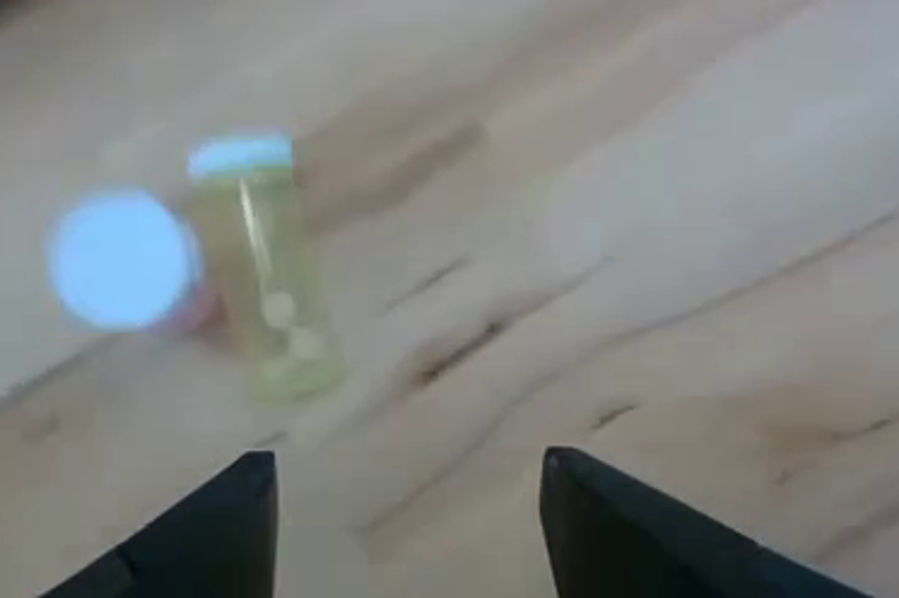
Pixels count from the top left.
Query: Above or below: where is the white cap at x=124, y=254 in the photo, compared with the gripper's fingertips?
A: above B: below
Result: A
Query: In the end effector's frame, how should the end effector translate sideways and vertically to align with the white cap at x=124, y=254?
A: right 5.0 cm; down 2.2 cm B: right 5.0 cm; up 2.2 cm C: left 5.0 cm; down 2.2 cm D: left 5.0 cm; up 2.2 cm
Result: D
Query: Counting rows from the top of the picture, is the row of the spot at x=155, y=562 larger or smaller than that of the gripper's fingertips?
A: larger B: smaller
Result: A
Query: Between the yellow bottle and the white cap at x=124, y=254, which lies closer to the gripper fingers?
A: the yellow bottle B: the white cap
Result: B
